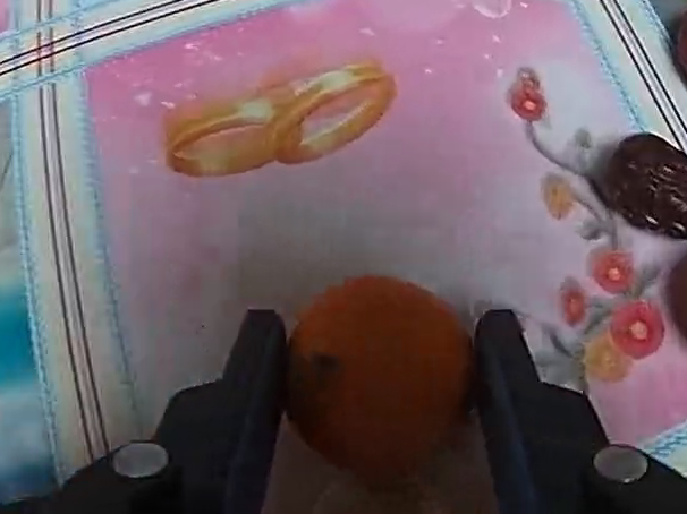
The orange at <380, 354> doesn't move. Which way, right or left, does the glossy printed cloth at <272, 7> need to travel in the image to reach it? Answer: Right.
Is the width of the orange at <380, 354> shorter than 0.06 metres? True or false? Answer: True.
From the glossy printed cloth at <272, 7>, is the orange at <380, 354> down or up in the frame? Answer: Down.
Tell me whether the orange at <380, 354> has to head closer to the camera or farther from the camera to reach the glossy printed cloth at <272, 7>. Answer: Farther.
